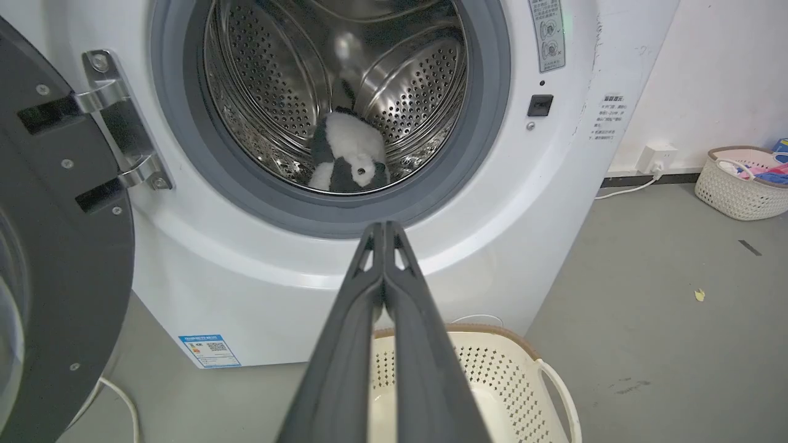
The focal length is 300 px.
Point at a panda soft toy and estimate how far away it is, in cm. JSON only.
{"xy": [346, 143], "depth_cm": 55.4}
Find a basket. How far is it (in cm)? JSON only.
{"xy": [505, 368], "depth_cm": 47.2}
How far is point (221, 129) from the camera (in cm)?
36.5
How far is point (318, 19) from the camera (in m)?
0.563
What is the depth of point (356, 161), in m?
0.534
